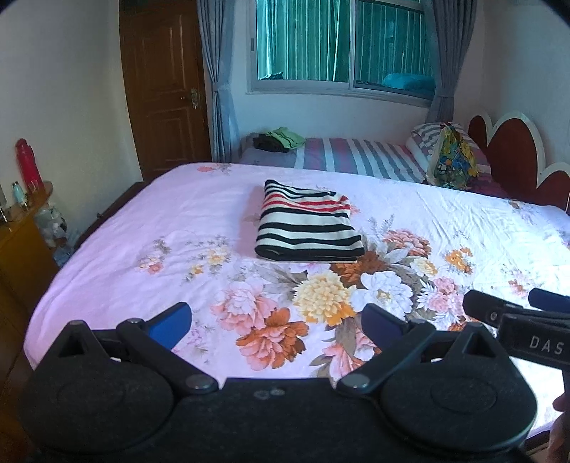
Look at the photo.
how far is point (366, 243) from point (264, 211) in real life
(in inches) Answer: 9.5 in.
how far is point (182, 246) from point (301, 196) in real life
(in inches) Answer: 12.3 in.
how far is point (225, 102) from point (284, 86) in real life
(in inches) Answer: 19.6 in.
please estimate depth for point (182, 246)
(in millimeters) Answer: 555 mm.
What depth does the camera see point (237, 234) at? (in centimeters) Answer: 60.3 cm.
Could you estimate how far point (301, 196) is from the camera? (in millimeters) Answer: 665 mm.
